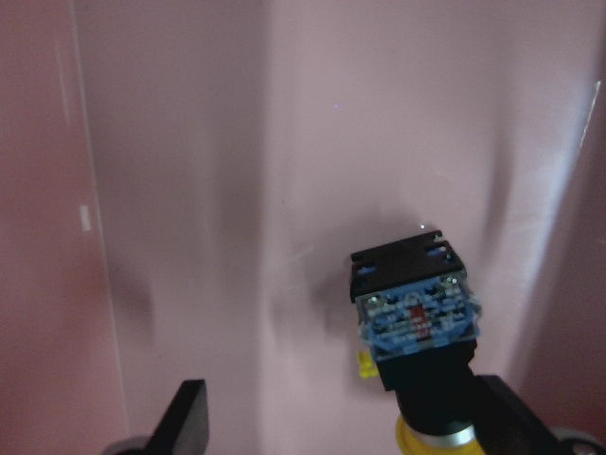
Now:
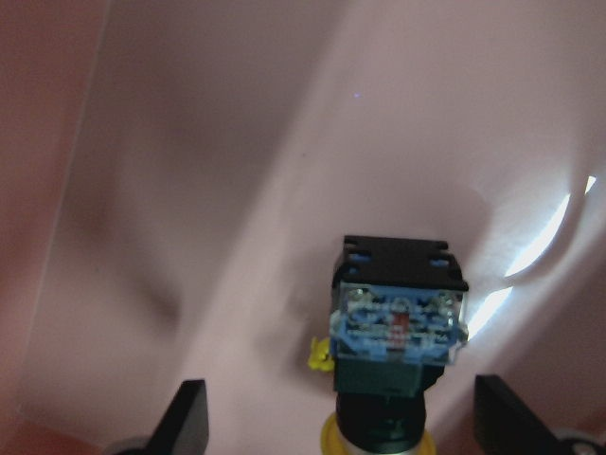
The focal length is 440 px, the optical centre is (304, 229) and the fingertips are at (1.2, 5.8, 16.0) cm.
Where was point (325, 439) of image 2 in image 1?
[401, 438]
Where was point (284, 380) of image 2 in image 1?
[350, 397]
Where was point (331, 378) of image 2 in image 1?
[380, 380]
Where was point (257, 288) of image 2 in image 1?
[294, 325]
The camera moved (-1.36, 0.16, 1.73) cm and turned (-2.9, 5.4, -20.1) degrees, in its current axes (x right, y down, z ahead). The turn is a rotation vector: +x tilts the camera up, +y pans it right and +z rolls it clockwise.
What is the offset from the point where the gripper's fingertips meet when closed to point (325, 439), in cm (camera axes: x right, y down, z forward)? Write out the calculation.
Match in image 1: (401, 438)
Lens distortion: small
Without the rotation = (401, 438) rotated by (2.9, -5.4, 20.1) degrees = (286, 423)
Disparity in x = 286 - 325 = -39 px
Pixels from centre = 286 - 304 = -18 px
Depth = (focal length * move right - pixels from centre * move ahead) / disparity = (440 * (-1.36) - (-18) * 1.73) / (-39) = (-598.4 - (-31.14)) / (-39) = -567.26 / (-39) = 14.5 cm
Right of the camera = (x - centre x) * depth / focal length = (325 - 304) * 14.5 / 440 = 0.7 cm
Down from the camera = (y - centre y) * depth / focal length = (439 - 229) * 14.5 / 440 = 6.9 cm
Offset = (right, down, depth) - fingertips = (0.7, 6.9, 14.5) - (1.2, 5.8, 16.0) = (-0.5, 1.1, -1.5) cm
Would closing now pinch that exact spot? yes
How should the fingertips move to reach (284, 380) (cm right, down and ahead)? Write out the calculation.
Match in image 1: (350, 397)
Lens distortion: small
Without the rotation = (350, 397) rotated by (2.9, -5.4, 20.1) degrees = (253, 371)
Disparity in x = 253 - 284 = -31 px
Pixels from centre = 253 - 304 = -51 px
Depth = (focal length * move right - pixels from centre * move ahead) / disparity = (440 * (-1.36) - (-51) * 1.73) / (-31) = (-598.4 - (-88.23)) / (-31) = -510.17 / (-31) = 16.5 cm
Right of the camera = (x - centre x) * depth / focal length = (284 - 304) * 16.5 / 440 = -0.8 cm
Down from the camera = (y - centre y) * depth / focal length = (380 - 229) * 16.5 / 440 = 5.7 cm
Offset = (right, down, depth) - fingertips = (-0.8, 5.7, 16.5) - (1.2, 5.8, 16.0) = (-2.0, -0.1, 0.5) cm
Would closing now pinch that exact spot? yes
